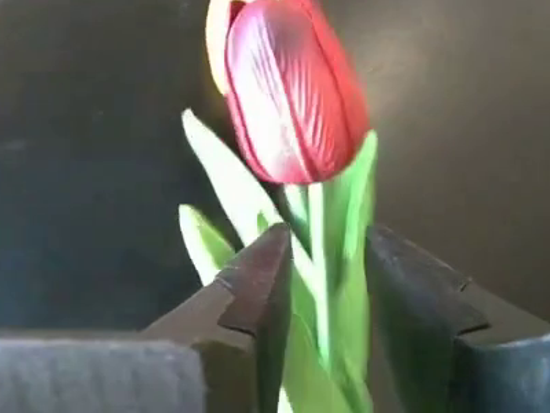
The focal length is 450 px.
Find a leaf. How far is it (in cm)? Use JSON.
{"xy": [209, 248], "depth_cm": 12.9}
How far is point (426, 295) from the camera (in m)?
0.070
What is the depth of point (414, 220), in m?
0.155
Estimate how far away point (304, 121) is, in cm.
9.6
